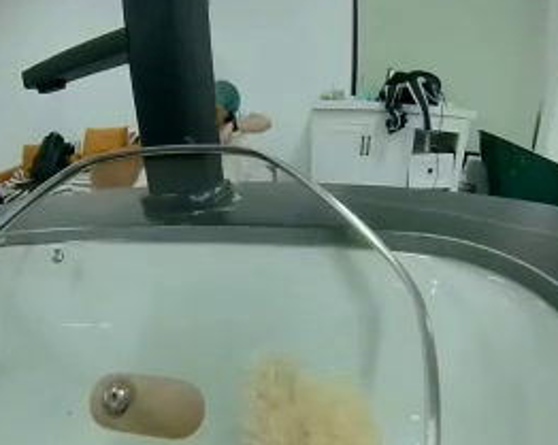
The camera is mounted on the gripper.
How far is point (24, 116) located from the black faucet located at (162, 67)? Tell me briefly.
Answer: Roughly 12.9ft in a straight line.
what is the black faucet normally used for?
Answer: it's used to run water into the sink.
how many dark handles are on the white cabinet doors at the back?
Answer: two
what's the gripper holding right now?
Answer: can't tell, no gripper fingers in view
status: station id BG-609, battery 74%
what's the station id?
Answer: BG-609
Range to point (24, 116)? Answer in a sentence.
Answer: The camera is 9.7ft from point (24, 116).
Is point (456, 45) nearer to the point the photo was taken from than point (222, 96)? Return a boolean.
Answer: false
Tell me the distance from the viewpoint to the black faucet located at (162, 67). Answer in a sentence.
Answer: That's 0.7ft.
